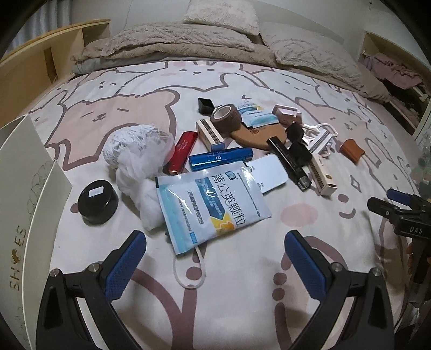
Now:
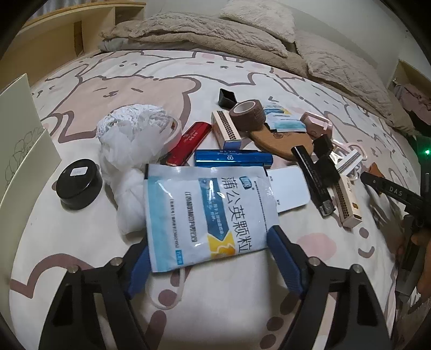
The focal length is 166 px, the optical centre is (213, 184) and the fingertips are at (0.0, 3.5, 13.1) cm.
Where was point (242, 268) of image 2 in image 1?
[244, 238]
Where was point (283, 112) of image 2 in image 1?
[256, 109]
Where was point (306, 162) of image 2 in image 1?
[280, 150]
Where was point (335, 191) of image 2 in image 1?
[310, 168]
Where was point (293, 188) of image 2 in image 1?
[273, 172]
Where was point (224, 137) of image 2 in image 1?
[210, 141]
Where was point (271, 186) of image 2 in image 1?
[252, 173]
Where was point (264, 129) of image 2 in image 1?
[241, 127]
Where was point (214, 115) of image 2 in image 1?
[198, 124]
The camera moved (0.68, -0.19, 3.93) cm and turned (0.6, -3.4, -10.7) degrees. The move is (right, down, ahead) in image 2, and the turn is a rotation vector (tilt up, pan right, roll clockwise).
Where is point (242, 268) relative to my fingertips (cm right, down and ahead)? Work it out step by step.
Same point in image 1: (244, 238)
Lens distortion: too large to triangulate
Estimated depth ~ 10.5 cm
Right of the camera ~ 2.1 cm
Down from the camera ~ 5.9 cm
Offset = (right, down, depth) - fingertips = (2.1, 5.9, 10.5) - (0.0, 3.5, 13.1) = (2.1, 2.4, -2.6) cm
Is that point where the fingertips would close? maybe
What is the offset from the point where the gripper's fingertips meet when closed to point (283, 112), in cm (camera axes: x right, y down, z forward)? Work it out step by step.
Same point in image 1: (256, 109)
Lens distortion: too large to triangulate
Estimated depth ~ 22.2 cm
Right of the camera ~ 10.7 cm
Down from the camera ~ -11.1 cm
Offset = (right, down, depth) - fingertips = (10.7, -11.1, 22.2) - (0.0, 3.5, 13.1) = (10.7, -14.6, 9.1) cm
Is that point where the fingertips would close? no
